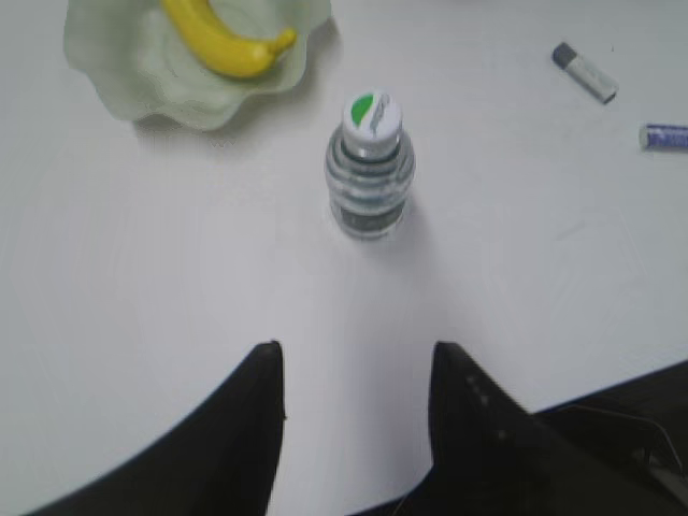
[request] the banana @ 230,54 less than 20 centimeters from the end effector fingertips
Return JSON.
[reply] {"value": false}
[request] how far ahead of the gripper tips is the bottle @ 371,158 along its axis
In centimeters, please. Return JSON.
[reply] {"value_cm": 18.9}
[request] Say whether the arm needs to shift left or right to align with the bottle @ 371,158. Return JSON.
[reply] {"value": "right"}
